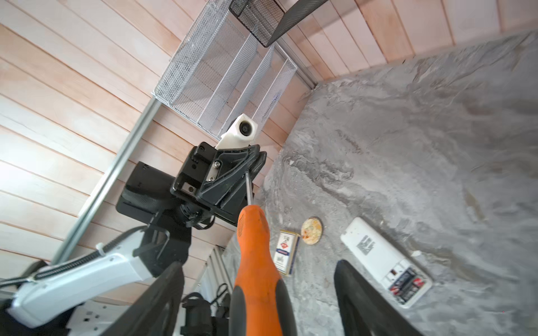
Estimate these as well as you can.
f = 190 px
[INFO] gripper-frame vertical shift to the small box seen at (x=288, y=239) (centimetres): 26.4 down
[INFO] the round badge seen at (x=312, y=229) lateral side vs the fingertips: right
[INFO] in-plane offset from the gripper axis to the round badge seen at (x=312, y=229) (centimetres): 13.1 right / 22.5 down
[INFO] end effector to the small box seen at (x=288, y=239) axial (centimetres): 26.4
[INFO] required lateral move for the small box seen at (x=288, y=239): right
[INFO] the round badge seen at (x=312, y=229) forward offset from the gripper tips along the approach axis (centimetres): 25.6
